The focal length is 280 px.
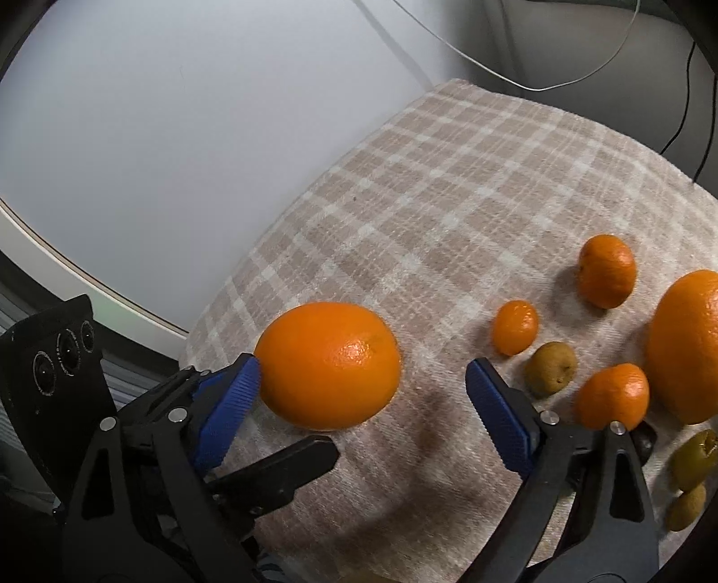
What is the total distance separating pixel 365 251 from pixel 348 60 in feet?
0.68

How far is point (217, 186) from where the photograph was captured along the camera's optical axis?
22.5 centimetres

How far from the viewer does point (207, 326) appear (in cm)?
23.6

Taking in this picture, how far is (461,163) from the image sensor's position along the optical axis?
20.2cm

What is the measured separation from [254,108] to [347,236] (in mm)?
150

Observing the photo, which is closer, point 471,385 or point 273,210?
point 471,385

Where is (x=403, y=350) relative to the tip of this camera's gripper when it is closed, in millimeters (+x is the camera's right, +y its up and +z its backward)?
(22, 0, -20)

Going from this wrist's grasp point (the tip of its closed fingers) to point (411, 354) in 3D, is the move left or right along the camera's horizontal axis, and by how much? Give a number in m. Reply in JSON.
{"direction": "right", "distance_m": 0.026}

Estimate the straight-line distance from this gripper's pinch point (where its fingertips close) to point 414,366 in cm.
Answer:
3.1

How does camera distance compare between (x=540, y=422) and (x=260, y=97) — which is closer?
(x=540, y=422)

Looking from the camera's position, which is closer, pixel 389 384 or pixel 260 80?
pixel 389 384

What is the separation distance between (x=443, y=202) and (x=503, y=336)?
11.2 cm

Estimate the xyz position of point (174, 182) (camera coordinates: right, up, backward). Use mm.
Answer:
(-169, 92, -196)

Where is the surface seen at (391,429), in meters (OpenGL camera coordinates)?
(0.016, -0.076, -0.130)

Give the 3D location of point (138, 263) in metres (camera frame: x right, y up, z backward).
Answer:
(-0.224, 0.021, -0.211)

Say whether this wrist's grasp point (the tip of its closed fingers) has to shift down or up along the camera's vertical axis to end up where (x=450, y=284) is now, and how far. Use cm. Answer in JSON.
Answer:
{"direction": "up", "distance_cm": 3.6}

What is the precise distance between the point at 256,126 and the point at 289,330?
20.2 centimetres

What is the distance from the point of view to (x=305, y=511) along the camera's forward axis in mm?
119

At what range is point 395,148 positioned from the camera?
0.25 m

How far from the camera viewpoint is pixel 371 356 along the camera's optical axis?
11.1cm

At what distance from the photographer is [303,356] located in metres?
0.11

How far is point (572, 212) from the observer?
0.464ft

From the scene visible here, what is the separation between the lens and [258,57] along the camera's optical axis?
17.0 centimetres

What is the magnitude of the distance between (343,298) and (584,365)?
0.15 m

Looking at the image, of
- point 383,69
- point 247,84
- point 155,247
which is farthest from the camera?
point 383,69

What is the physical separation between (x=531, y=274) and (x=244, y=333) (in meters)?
0.21

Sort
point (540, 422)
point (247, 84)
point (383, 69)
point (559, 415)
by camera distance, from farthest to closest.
point (383, 69), point (247, 84), point (559, 415), point (540, 422)
